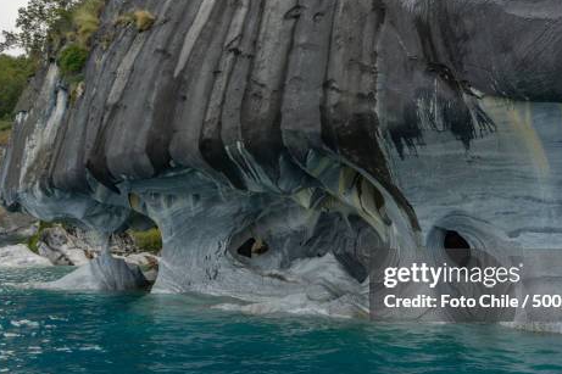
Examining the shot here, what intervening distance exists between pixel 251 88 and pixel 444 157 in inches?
193

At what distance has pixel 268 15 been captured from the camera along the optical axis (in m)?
13.5

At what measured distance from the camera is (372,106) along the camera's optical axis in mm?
10665

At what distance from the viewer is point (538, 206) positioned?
32.8ft

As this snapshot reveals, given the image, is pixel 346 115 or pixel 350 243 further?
pixel 350 243

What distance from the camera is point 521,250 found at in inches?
407

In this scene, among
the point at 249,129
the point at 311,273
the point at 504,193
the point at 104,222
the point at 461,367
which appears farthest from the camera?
the point at 104,222

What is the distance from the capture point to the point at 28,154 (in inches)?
894

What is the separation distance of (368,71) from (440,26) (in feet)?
5.64

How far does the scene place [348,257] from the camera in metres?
16.8

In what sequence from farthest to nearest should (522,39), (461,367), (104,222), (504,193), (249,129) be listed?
1. (104,222)
2. (249,129)
3. (504,193)
4. (522,39)
5. (461,367)

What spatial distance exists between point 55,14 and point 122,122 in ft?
39.8

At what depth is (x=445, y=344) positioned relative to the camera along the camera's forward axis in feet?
28.8

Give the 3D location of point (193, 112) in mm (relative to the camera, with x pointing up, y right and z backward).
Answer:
(1921, -2264, -14061)

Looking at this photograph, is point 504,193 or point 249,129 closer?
point 504,193

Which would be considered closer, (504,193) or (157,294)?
(504,193)

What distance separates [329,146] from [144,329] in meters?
5.42

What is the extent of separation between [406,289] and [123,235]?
3115 cm

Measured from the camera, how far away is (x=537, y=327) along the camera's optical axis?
386 inches

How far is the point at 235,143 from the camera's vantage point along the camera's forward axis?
12.9m

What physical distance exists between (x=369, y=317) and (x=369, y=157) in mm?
3830

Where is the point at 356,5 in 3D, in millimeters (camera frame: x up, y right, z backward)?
(3857, 1612, -11466)

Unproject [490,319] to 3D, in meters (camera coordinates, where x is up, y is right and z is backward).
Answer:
(-2.86, 4.51, -11.30)
